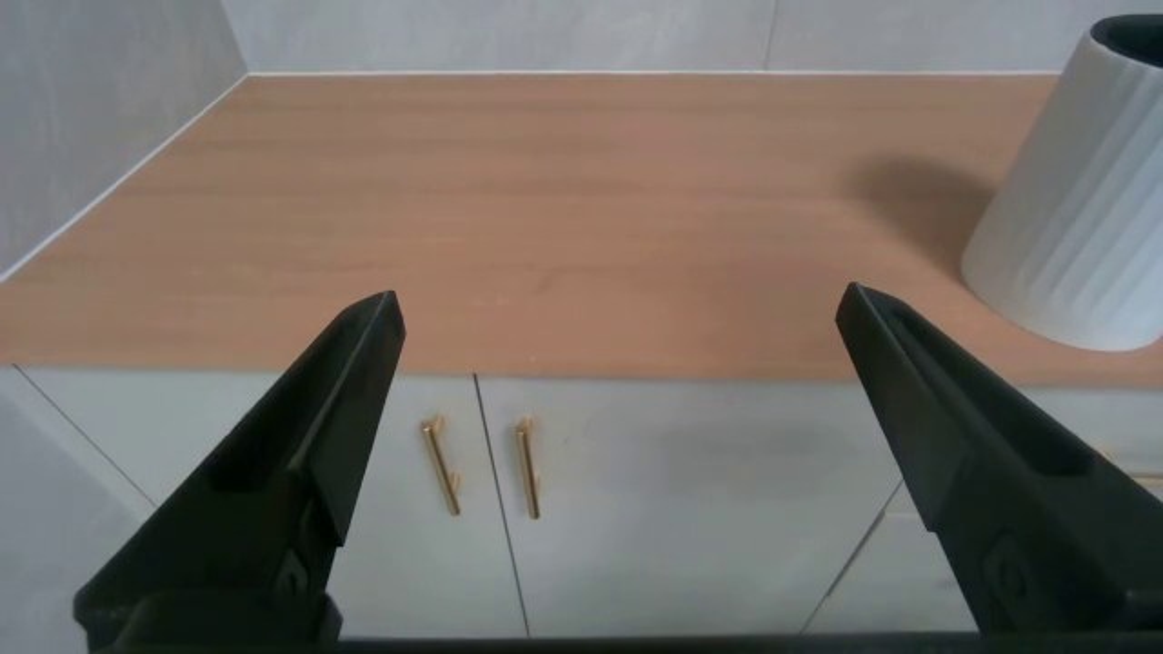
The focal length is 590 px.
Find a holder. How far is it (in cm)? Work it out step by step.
Pixel: (1073, 200)
Opposite edges: (1062, 73), (1062, 342)
Apparent span = 342 - 73 = 269 px
Actual span ≈ 19.6 cm
Depth = focal length × actual span / apparent span = 590 × 19.6 / 269 = 43.0 cm
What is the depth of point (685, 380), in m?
0.453
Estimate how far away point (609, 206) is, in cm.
60.5
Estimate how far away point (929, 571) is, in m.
0.751
